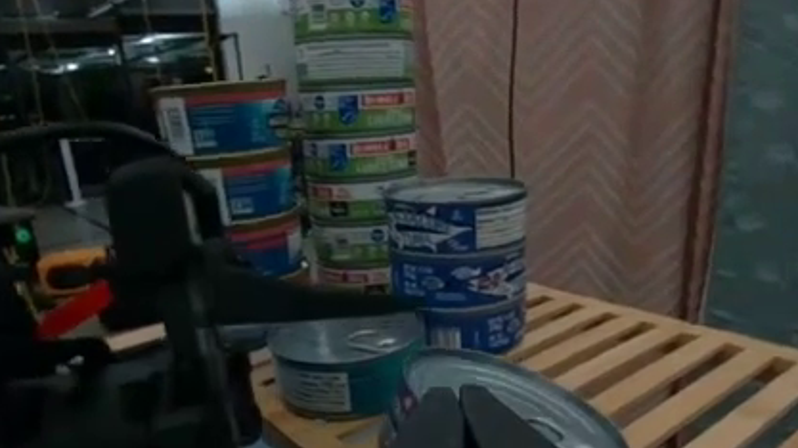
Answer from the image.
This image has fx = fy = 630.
Side offset from my fingertips to the lid at pixel (332,341)? Report lengths in inches. -> Left: 1.6 inches
